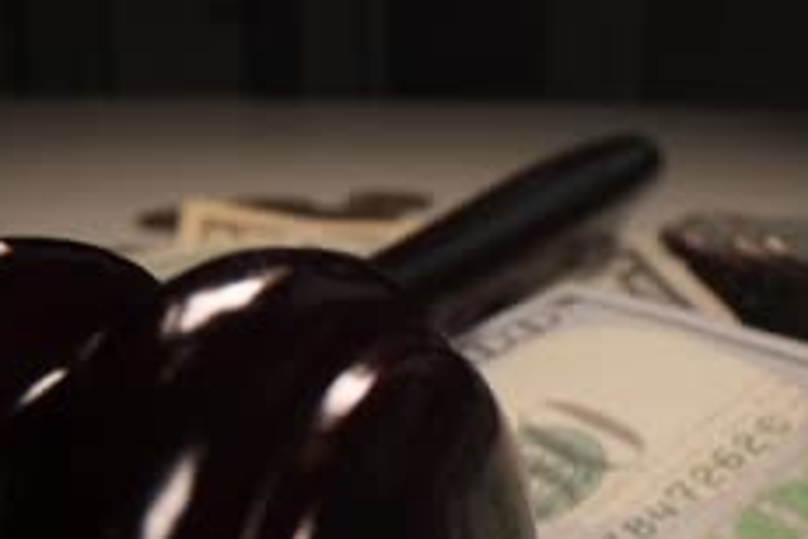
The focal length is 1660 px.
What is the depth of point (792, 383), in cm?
19.5
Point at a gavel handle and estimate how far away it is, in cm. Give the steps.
Location: (515, 229)
Edge pixels: (414, 295), (652, 141)
Apparent size = sqrt((652 - 414)**2 + (295 - 141)**2) = 283 px
Actual size ~ 4.1 cm
Distance from the camera = focal length * actual size / apparent size = 1660 * 4.1 / 283 = 24.0 cm
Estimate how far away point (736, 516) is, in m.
0.18
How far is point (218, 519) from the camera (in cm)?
9.7
